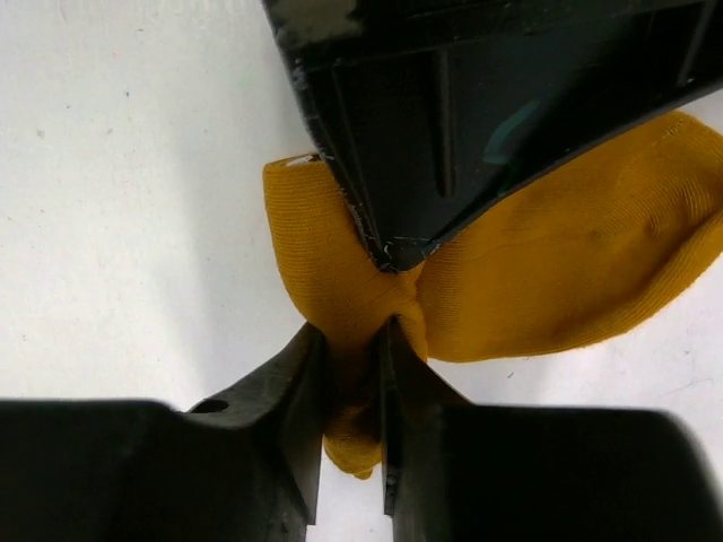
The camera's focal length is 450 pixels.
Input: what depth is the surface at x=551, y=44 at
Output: Estimated at 71 mm.
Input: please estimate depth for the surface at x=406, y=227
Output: Depth: 113 mm.
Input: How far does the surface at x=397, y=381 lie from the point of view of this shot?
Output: It's 89 mm away.
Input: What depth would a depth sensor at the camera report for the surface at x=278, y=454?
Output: Close to 61 mm.
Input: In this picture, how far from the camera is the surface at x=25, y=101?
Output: Somewhere near 129 mm.
